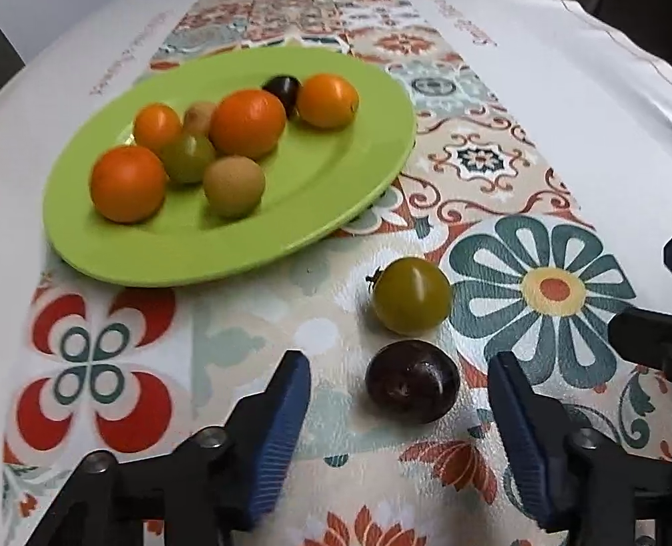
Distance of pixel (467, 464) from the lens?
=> 11.6 centimeters
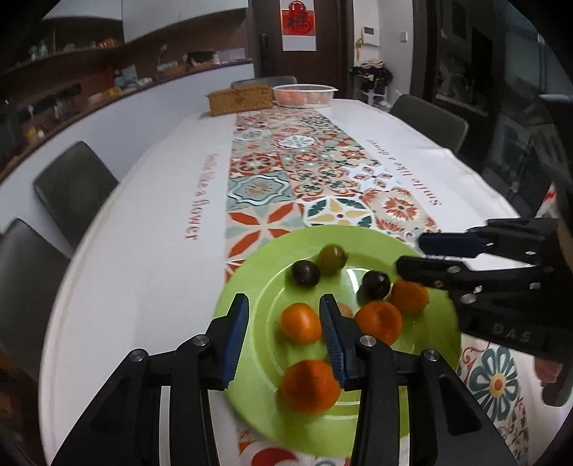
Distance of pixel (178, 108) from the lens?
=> 136.7 centimeters
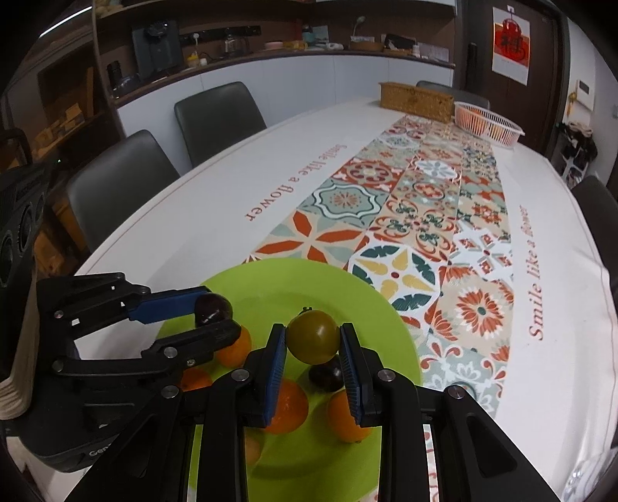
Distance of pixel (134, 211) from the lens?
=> 58.4 centimeters
